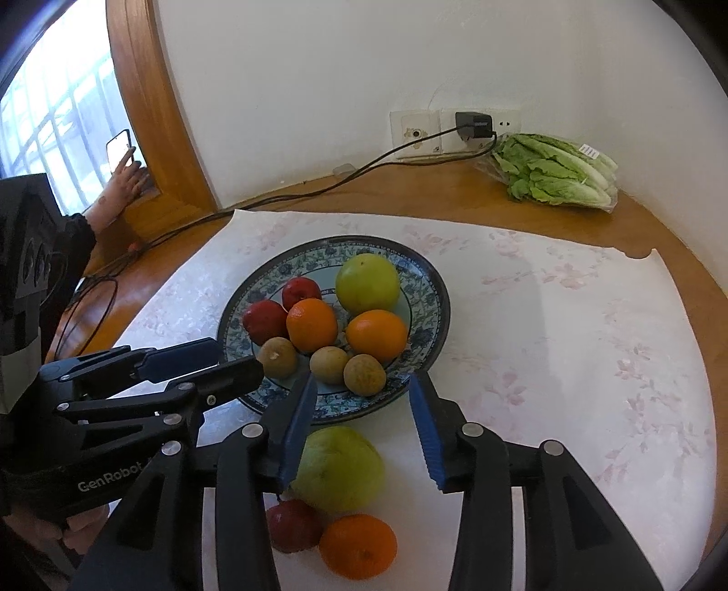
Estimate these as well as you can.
In comparison to the big green fruit located at (340,477), how is the orange located at (312,325) placed relative to the camera: farther or closer?
1) closer
2) farther
Answer: 2
Is the orange located at (312,325) too wide for gripper fingers that max out at 2 cm?
1) No
2) Yes
Answer: 2
To get the blue patterned plate located at (423,306) over to the orange located at (312,325), would it have to go right or left in the image?
1) left
2) right
Answer: 1
With respect to the picture, does the red fruit located at (264,321) head down or up to reach the big green fruit located at (340,477)?
1) up
2) down
Answer: 2
To get to the red fruit located at (264,321), must the blue patterned plate located at (423,306) move right or left in the picture?
1) right
2) left
Answer: 2
would the big green fruit located at (340,477) travel farther from the camera or closer to it on its way to the red fruit located at (264,321)?
1) farther
2) closer
Answer: 1
